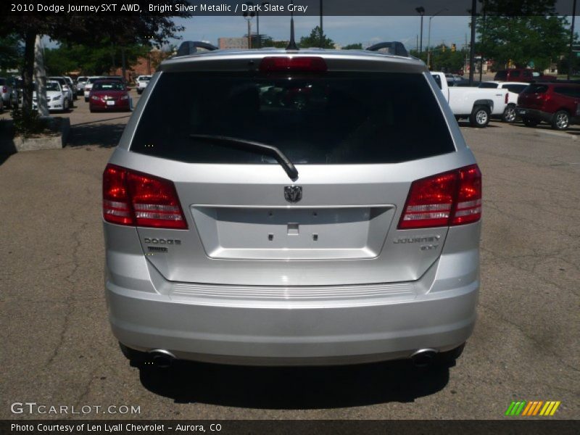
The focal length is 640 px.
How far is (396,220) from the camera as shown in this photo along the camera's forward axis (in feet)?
10.1

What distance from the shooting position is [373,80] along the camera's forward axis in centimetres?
325

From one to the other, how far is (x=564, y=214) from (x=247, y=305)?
22.1 ft

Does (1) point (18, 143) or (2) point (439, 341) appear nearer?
(2) point (439, 341)

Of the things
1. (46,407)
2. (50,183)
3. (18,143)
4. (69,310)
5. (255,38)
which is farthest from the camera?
(255,38)

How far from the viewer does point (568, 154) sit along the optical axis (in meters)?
15.5

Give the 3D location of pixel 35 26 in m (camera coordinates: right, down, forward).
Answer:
(-5.52, -4.14, 13.83)

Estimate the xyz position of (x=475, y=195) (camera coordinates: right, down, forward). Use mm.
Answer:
(939, -112, 3236)

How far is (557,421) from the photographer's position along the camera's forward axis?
137 inches

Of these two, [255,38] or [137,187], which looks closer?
[137,187]

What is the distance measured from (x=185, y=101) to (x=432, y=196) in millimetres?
1323

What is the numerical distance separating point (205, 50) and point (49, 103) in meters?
26.6

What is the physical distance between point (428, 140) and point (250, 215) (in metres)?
0.96

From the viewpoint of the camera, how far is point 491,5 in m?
39.1

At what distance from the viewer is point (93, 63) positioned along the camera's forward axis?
7019 cm

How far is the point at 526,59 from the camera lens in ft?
175

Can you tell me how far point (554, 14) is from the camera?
144ft

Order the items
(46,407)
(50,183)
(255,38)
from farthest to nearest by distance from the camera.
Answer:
1. (255,38)
2. (50,183)
3. (46,407)

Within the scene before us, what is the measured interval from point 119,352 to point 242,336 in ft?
5.32

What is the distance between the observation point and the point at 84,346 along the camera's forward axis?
4406 millimetres

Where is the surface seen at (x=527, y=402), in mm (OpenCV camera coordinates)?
(1365, 1061, 3672)

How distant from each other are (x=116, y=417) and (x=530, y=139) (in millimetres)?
18024
